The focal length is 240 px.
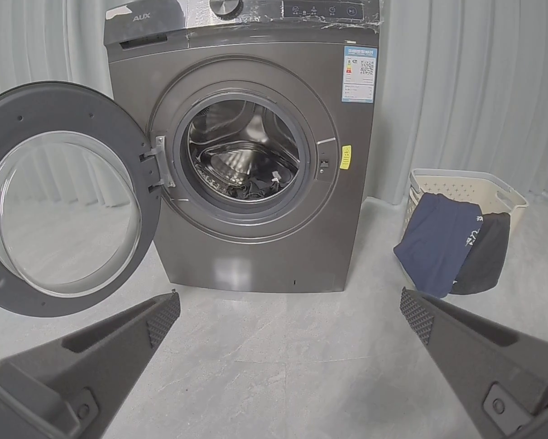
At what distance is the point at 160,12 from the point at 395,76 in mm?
958

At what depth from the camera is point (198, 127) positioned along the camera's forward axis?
2.499 ft

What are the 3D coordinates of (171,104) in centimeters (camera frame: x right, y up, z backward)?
(-23.0, 24.3, -45.4)

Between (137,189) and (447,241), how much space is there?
2.543 feet

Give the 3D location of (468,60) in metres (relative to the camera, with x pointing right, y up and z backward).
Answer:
(0.932, 0.714, -0.738)

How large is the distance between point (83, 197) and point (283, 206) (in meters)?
1.320

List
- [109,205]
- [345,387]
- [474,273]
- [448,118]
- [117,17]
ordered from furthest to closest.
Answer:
[109,205] > [448,118] > [474,273] > [345,387] > [117,17]

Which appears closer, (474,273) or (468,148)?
(474,273)

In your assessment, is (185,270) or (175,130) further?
(185,270)

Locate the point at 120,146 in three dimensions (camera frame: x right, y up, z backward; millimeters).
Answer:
(-310, 134, -410)

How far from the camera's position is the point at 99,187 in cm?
112.6

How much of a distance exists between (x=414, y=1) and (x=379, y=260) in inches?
42.75

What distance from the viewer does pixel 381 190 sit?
116.8 centimetres

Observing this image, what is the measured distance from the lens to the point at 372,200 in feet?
3.995

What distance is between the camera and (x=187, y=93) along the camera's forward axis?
438 mm

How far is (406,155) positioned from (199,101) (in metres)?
0.965

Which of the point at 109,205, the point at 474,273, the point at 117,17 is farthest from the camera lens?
the point at 109,205

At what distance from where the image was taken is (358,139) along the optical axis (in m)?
0.459

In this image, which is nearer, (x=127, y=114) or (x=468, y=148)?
(x=127, y=114)

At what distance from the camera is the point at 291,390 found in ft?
1.757

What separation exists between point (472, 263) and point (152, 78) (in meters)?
0.997

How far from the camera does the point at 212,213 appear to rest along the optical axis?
0.606 m

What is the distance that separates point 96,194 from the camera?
3.862ft
